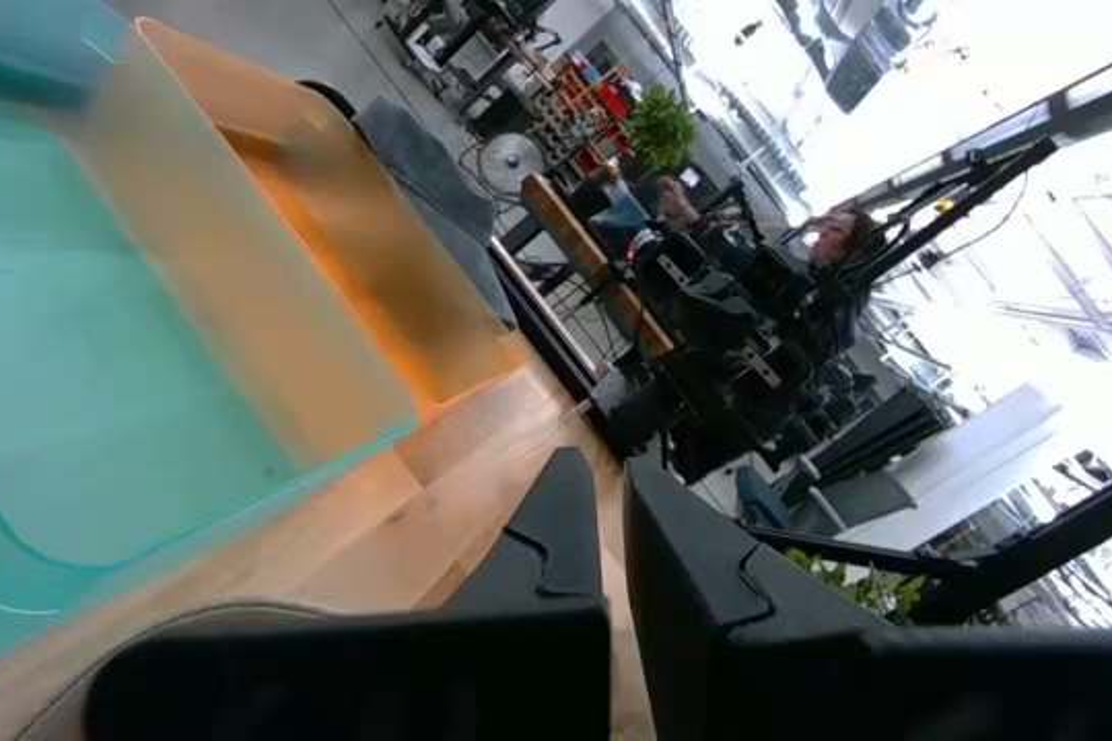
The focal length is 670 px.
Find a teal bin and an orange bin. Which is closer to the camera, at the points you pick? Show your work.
Teal bin: pixel (159, 383), depth ≈ 29.1 cm
Orange bin: pixel (443, 338), depth ≈ 52.7 cm
Comparison: 29.1 < 52.7
Closer to the camera: teal bin
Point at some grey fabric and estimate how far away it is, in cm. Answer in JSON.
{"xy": [458, 213], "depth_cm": 59.7}
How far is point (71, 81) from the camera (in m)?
0.345
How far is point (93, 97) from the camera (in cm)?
34.8
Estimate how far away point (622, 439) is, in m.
0.765
